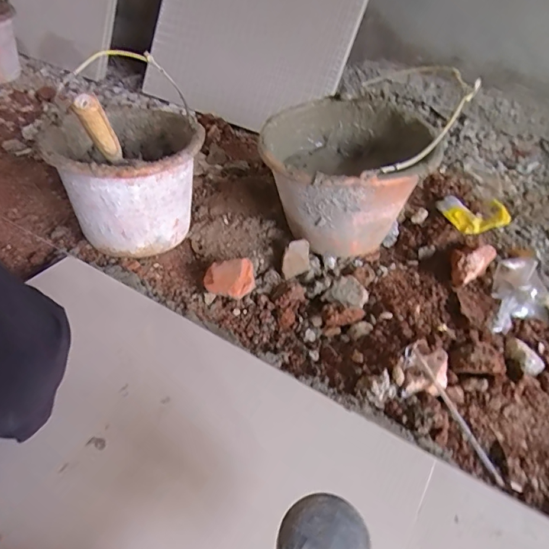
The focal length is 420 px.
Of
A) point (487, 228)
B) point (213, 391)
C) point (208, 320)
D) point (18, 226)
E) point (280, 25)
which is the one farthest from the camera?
point (280, 25)

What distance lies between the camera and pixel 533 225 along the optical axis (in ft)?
2.780

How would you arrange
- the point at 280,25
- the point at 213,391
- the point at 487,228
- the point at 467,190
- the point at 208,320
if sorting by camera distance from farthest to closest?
the point at 280,25, the point at 467,190, the point at 487,228, the point at 208,320, the point at 213,391

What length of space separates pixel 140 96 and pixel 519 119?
1.074m

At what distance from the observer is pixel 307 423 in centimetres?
48.3

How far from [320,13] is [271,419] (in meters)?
1.028

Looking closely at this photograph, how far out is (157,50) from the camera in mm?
1241

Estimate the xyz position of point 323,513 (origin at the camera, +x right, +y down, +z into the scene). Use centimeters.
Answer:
(3.0, 14.7, 25.6)

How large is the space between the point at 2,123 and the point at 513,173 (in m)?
1.290

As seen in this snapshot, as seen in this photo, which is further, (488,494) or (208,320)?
(208,320)

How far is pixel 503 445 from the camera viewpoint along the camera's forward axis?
0.511 metres

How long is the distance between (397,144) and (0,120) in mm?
1023

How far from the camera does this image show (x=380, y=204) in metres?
0.647

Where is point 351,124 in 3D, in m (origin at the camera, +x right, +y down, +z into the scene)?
(0.144, -0.279, 0.777)

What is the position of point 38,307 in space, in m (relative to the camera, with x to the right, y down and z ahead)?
(-0.253, 0.035, 0.448)

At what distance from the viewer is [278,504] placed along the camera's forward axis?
422 mm

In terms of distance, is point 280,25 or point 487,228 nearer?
point 487,228

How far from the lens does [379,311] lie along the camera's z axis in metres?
0.688

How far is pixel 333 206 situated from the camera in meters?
0.651

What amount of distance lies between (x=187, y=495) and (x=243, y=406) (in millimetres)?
113

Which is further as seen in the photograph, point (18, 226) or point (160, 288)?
point (18, 226)

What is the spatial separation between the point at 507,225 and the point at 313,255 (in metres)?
0.417

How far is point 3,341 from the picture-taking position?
0.396 m
